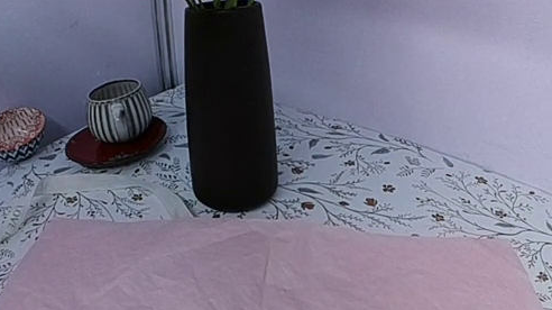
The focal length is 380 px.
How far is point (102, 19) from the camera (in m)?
0.615
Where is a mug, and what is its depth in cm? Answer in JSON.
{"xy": [120, 109], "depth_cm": 46.6}
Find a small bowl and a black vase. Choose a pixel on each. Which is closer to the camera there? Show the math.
Small bowl: at (10, 137), depth: about 54.2 cm
Black vase: at (230, 103), depth: about 34.5 cm
Comparison: 34.5 < 54.2
Answer: black vase
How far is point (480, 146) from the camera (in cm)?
48.7
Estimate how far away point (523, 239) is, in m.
0.373
